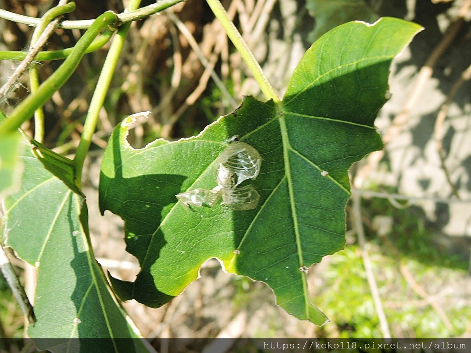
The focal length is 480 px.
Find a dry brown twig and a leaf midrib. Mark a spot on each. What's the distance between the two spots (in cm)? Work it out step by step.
Dry brown twig: at (370, 268), depth ≈ 21.1 cm
Leaf midrib: at (293, 205), depth ≈ 11.4 cm
Offset across the image ≈ 5.6 cm
Depth offset = 21.1 − 11.4 = 9.7 cm
Straight-line distance = √(offset across the image² + depth offset²) = √(5.6² + 9.7²) = 11.2 cm
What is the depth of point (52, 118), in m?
0.24
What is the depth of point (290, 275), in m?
0.11
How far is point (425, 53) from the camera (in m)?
0.20
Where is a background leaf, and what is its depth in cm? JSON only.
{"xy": [280, 182], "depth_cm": 11.3}
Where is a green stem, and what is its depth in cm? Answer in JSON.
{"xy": [39, 110], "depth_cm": 10.4}
